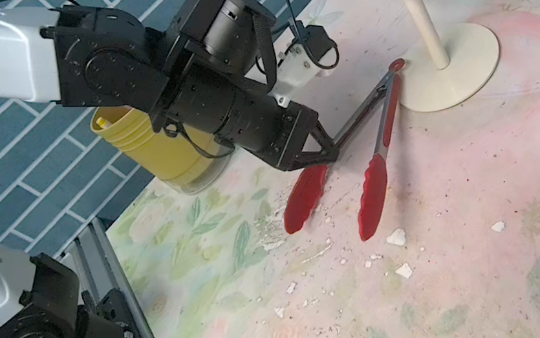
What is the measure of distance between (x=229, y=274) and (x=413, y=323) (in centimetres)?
25.0

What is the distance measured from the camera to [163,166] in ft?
2.17

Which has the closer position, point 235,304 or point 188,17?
point 188,17

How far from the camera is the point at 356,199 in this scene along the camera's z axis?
49.4 centimetres

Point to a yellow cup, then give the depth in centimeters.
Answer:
[152,148], 63.9 centimeters

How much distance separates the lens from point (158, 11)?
0.79m

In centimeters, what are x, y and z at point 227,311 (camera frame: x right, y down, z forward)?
(-4.2, 14.8, 53.0)

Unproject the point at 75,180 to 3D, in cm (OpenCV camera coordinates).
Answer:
(-31.4, 1.4, 82.6)

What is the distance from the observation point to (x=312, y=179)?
0.53 m

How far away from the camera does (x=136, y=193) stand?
2.892 ft

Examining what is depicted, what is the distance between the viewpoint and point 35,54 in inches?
14.05

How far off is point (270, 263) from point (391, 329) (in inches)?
7.04

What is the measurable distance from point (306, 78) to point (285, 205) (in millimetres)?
227

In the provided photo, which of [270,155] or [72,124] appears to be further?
[72,124]

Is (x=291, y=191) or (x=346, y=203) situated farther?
(x=291, y=191)

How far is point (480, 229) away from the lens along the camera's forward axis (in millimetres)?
378

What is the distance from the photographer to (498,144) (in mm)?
409

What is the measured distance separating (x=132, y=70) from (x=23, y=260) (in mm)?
229
